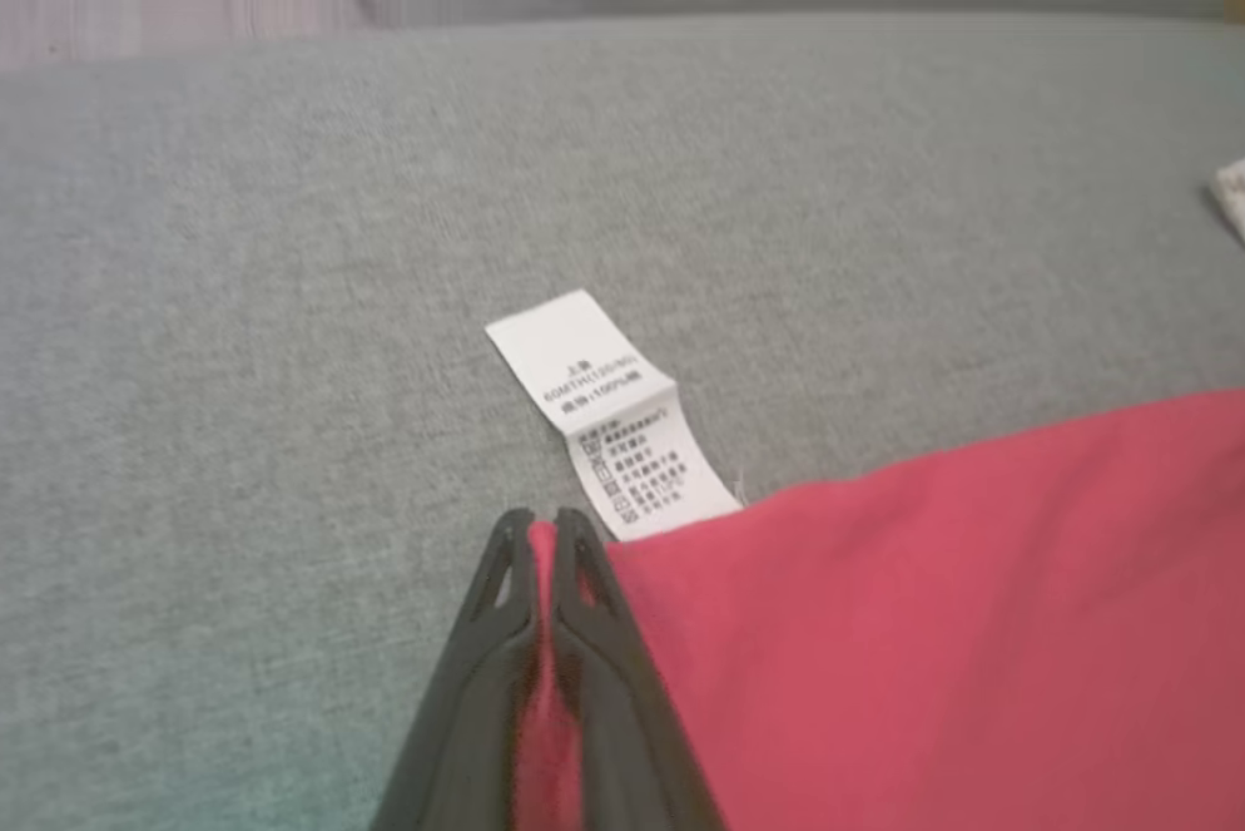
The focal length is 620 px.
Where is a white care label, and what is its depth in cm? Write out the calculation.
Position in the image: (616, 420)
Edge pixels: (547, 302), (681, 523)
Size in pixels = sqrt((681 - 547)^2 + (523 - 302)^2) = 258 px
Real size ≈ 5.8 cm
Distance from the camera = focal length * real size / size in pixels = 620 * 5.8 / 258 = 13.9 cm
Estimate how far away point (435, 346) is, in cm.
13.3
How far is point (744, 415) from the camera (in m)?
0.134
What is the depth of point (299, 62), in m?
0.167
